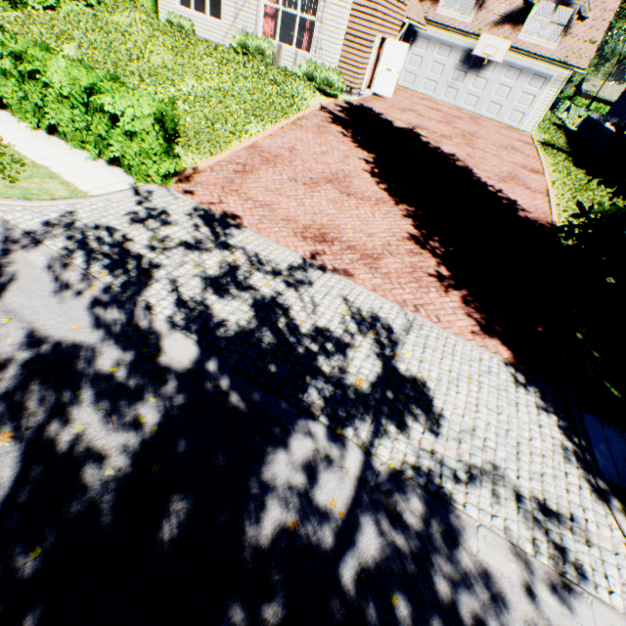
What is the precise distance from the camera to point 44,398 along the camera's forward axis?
372cm

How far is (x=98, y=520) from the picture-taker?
3.07 m

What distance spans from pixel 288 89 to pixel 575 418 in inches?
591

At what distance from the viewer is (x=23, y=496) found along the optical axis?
306 centimetres

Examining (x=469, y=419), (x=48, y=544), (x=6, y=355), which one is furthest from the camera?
(x=469, y=419)

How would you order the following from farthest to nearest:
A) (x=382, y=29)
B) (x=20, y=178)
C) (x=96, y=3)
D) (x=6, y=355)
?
1. (x=96, y=3)
2. (x=382, y=29)
3. (x=20, y=178)
4. (x=6, y=355)

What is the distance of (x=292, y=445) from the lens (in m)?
4.02

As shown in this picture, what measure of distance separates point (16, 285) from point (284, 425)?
4582mm

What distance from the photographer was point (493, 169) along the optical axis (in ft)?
41.7

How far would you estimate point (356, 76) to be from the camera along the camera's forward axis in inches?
568

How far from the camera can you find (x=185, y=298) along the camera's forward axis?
5305mm

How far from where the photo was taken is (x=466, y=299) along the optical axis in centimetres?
715

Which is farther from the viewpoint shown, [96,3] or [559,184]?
[96,3]

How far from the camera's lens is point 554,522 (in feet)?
13.4

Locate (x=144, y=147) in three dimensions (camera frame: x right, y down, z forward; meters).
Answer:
(-3.72, -3.65, 6.89)

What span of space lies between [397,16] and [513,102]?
31.6 ft

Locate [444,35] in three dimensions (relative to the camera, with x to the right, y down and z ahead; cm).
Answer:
(807, -1701, 1920)

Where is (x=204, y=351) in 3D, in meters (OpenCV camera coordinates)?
(-1.62, 0.58, 4.68)

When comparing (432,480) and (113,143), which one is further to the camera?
(113,143)

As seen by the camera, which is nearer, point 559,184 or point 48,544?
point 48,544

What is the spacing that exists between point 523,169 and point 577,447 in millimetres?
12879

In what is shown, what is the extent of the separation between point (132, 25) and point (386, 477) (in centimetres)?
2220

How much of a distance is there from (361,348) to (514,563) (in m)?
3.27
